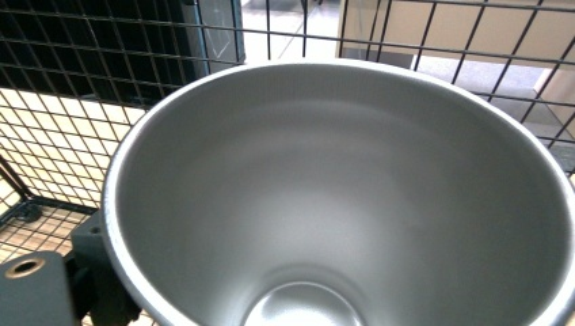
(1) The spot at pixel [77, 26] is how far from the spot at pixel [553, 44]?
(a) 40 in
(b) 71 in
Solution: b
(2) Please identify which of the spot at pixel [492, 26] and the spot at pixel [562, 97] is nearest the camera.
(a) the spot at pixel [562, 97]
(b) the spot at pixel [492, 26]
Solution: b
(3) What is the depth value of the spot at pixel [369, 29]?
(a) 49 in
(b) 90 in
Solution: a
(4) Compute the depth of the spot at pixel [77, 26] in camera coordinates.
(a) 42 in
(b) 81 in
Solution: a
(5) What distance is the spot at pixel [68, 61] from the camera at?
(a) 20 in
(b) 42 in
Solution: b
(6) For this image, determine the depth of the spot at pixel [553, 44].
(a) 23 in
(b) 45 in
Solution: b
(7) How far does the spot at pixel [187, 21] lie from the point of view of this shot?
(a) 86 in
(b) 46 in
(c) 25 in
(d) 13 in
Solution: b
